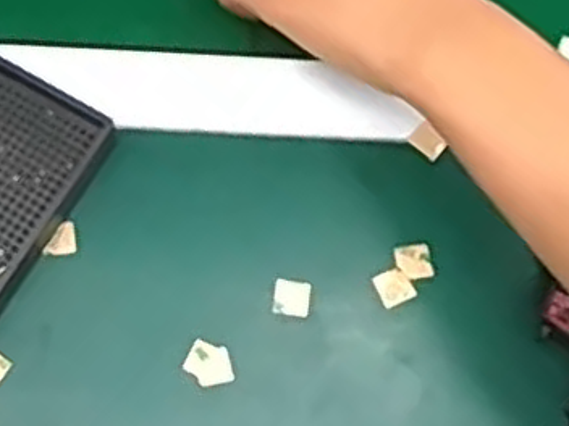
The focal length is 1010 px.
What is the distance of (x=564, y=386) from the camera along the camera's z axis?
1.500ft

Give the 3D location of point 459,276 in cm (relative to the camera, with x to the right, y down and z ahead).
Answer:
(7.7, 2.9, 47.3)

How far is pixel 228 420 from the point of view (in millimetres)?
437

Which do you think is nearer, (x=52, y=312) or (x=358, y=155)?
(x=52, y=312)

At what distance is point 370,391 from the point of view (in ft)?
1.48

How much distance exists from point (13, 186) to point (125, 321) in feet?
0.26

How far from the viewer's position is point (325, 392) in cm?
44.9

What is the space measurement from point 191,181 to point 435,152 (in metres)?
0.12

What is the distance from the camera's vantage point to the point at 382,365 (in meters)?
0.46

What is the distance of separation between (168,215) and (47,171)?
0.196 feet

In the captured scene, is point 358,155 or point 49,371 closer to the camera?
point 49,371

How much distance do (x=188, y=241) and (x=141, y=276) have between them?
0.091ft

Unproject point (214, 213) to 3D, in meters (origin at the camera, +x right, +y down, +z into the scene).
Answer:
(-0.033, 0.000, 0.472)

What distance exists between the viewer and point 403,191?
1.598 ft

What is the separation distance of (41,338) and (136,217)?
0.235 ft

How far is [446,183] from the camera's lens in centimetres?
49.0

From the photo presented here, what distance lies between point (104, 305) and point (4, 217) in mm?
60

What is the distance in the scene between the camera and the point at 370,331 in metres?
0.46

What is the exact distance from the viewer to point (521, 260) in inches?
18.79

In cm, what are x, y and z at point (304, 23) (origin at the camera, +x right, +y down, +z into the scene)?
(0.8, -8.3, 45.8)
